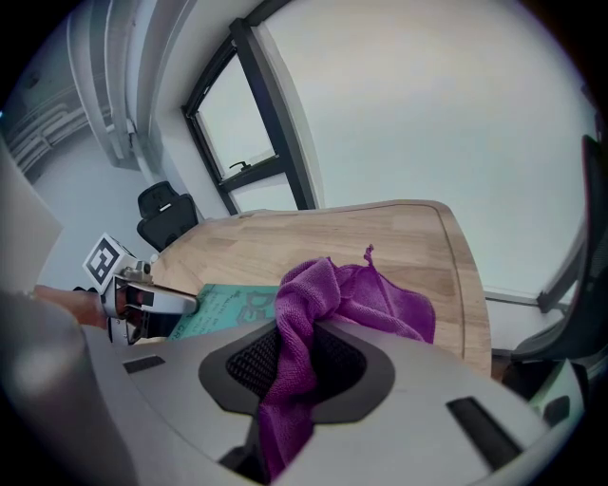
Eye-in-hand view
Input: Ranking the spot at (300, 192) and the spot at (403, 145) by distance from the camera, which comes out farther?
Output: In terms of distance to the camera, between the spot at (300, 192) and the spot at (403, 145) the larger belongs to the spot at (300, 192).
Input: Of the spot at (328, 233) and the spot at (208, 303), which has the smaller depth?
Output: The nearer to the camera, of the spot at (328, 233) and the spot at (208, 303), is the spot at (208, 303).
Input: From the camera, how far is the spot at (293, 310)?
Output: Seen from the camera, the spot at (293, 310) lies at a depth of 9.4 cm.
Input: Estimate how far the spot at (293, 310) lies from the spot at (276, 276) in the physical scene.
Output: Measured in 3D, the distance from the spot at (276, 276) to the spot at (293, 310) is 14.4 cm.
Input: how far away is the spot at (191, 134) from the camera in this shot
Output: The distance between the lens and the spot at (191, 134) is 81.5 cm.
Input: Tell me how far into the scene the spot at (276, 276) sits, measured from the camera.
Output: From the lens, the spot at (276, 276) is about 23.3 cm away.
